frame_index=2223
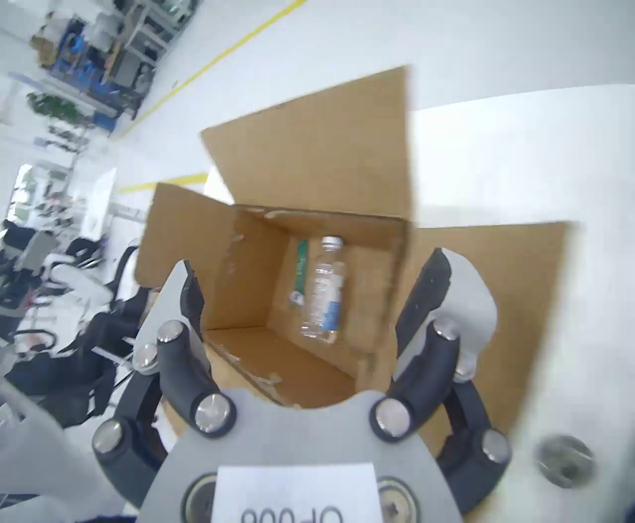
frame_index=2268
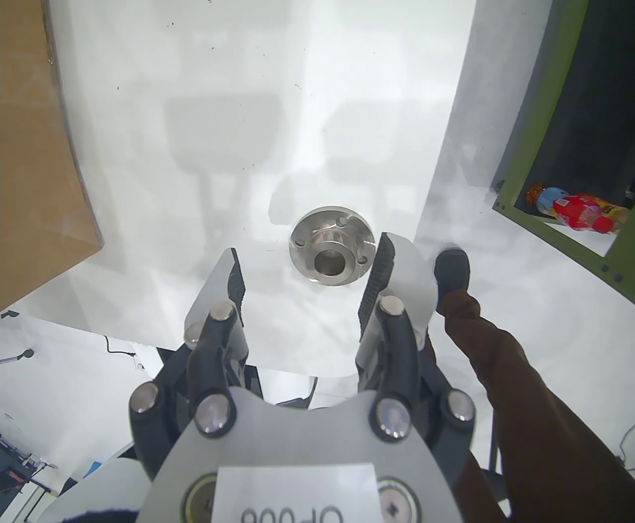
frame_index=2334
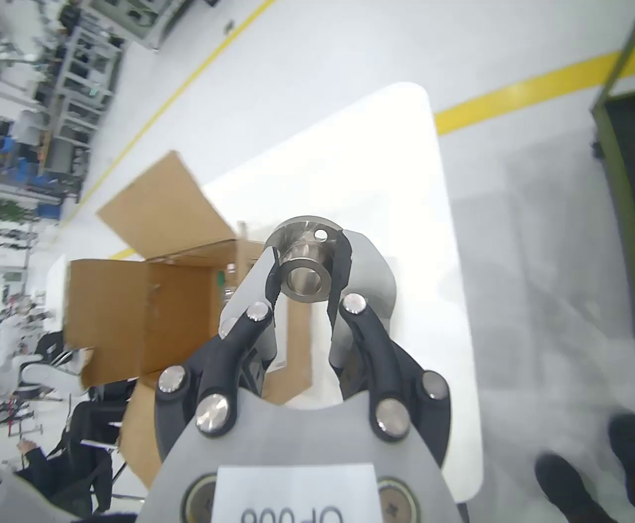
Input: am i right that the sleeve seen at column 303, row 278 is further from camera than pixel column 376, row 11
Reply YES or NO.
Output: NO.
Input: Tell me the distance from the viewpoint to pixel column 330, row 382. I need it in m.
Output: About 0.386 m.
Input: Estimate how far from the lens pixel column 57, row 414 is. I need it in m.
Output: About 3.519 m.
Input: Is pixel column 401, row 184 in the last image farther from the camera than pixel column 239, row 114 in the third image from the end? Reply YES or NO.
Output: NO.
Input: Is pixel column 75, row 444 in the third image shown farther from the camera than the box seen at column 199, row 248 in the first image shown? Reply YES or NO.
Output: YES.
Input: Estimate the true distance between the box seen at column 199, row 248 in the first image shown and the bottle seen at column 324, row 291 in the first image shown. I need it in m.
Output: About 0.217 m.
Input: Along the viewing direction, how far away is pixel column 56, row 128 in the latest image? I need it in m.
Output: About 3.812 m.
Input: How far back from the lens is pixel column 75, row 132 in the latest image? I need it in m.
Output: About 4.102 m.
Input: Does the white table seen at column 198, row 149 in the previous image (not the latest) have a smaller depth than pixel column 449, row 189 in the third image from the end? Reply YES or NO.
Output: YES.
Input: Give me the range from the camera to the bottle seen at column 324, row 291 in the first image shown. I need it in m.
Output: About 0.401 m.
